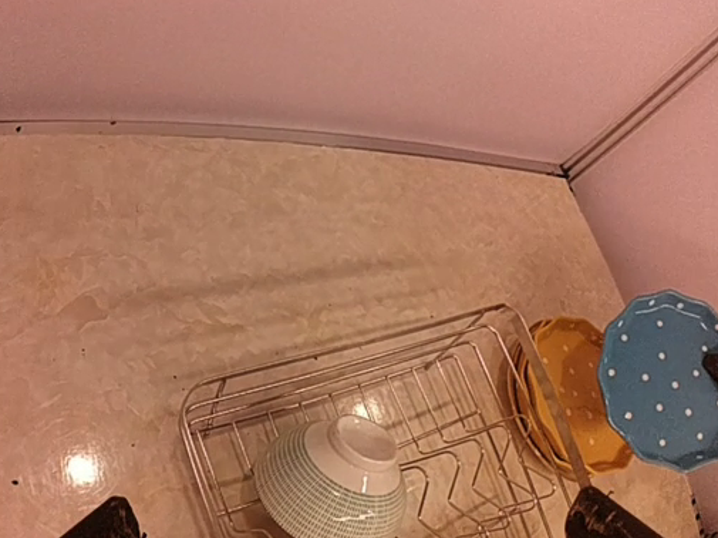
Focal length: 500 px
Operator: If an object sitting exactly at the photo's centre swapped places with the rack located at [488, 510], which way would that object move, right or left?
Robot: right
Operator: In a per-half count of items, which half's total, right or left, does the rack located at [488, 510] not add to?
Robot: left
